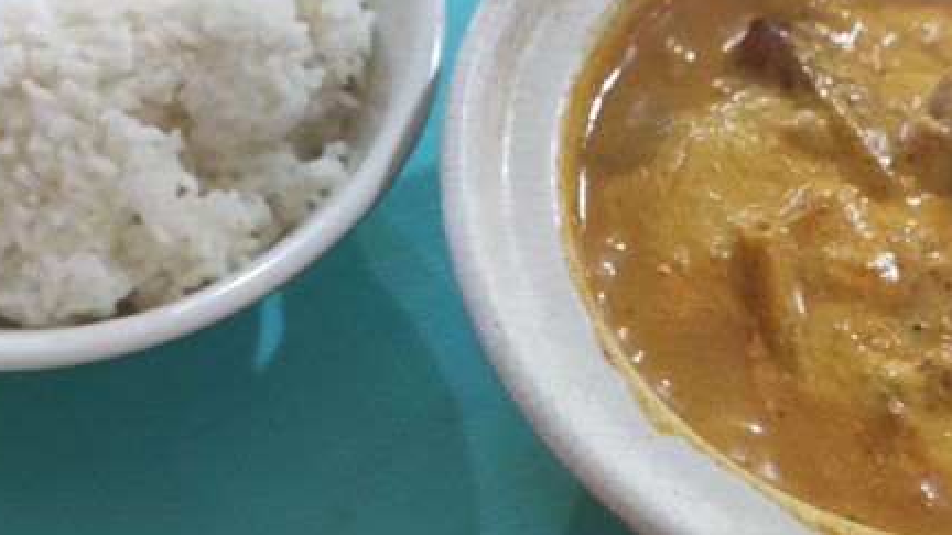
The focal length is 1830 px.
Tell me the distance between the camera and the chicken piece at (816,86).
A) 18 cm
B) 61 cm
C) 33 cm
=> C) 33 cm
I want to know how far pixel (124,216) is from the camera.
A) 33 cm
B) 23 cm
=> A) 33 cm
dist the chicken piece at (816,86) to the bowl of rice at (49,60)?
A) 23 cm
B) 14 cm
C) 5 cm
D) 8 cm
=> B) 14 cm
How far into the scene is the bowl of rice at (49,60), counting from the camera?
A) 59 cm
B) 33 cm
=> B) 33 cm
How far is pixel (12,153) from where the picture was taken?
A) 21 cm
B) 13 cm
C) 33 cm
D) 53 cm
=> C) 33 cm
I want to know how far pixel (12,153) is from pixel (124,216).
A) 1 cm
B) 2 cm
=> B) 2 cm
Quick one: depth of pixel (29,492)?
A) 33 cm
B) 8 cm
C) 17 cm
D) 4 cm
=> A) 33 cm
